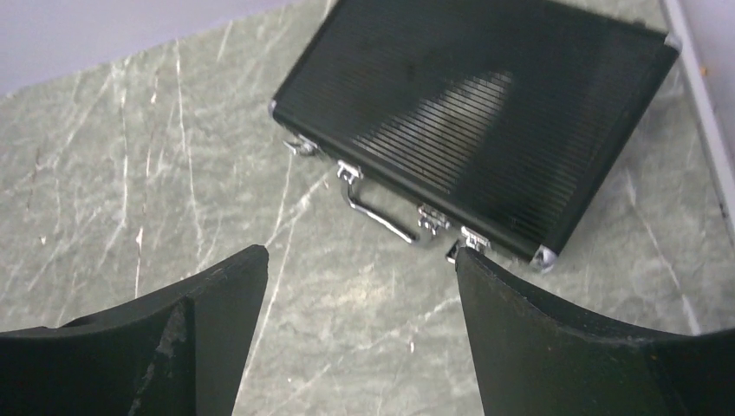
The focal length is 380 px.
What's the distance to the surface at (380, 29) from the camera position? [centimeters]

Approx. 35.5 centimeters.

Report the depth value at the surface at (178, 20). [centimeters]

Approx. 51.1 centimeters.

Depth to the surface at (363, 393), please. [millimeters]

Approx. 349 millimeters.

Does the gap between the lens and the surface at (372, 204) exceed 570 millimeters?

Nope.

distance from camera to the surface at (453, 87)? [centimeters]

Approx. 32.1 centimeters.

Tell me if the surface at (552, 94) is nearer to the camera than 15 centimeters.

Nope.

